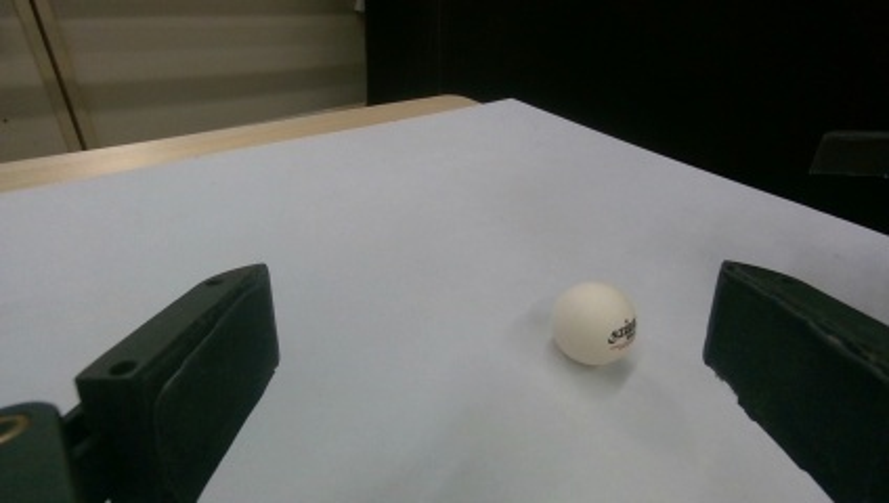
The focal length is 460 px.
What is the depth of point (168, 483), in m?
0.059
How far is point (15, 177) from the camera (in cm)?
34.4
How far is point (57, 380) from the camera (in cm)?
18.4
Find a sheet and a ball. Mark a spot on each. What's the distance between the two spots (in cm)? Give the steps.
Sheet: at (367, 229), depth ≈ 30.3 cm
Ball: at (596, 321), depth ≈ 20.4 cm
Gap across the image ≈ 12.8 cm
Depth gap = 30.3 - 20.4 = 9.9 cm
Distance = sqrt(gap across the image^2 + depth gap^2) = sqrt(12.8^2 + 9.9^2) = 16.2 cm
